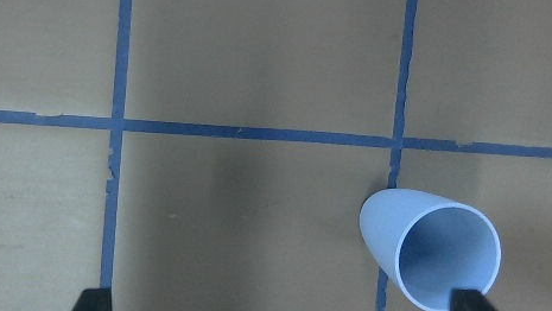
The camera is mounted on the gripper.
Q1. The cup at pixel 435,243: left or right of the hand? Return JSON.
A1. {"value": "right"}

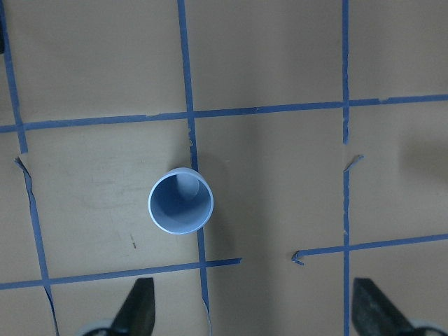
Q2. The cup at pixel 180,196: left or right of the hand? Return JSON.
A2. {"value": "left"}

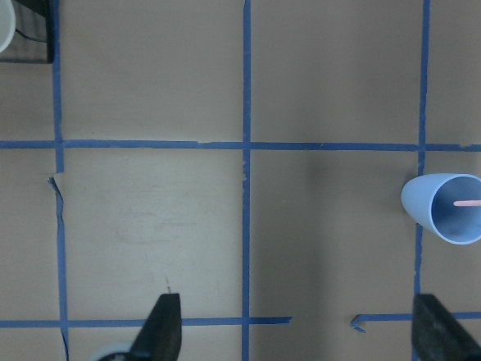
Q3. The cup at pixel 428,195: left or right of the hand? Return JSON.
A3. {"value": "right"}

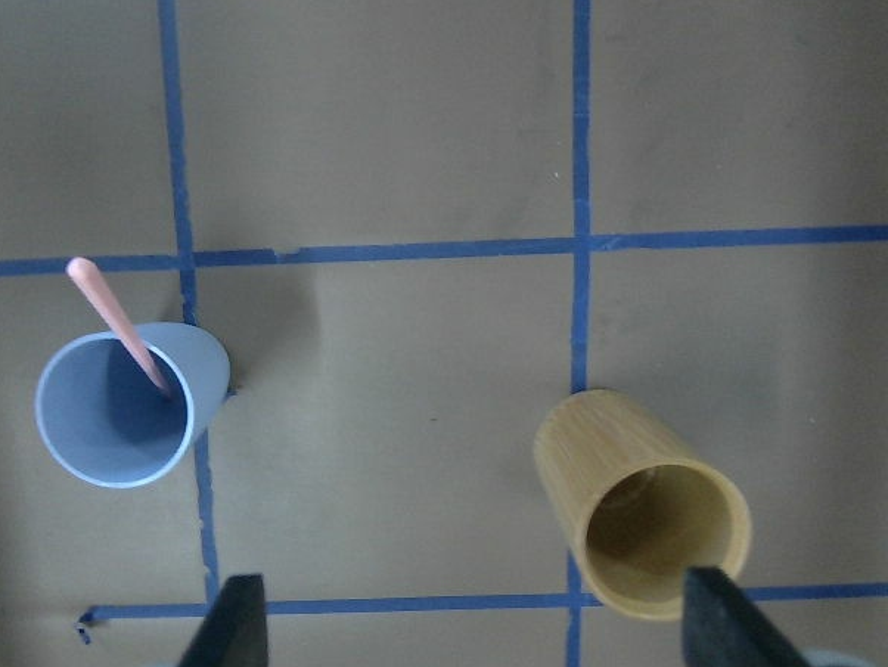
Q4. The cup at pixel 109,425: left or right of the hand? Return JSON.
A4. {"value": "left"}

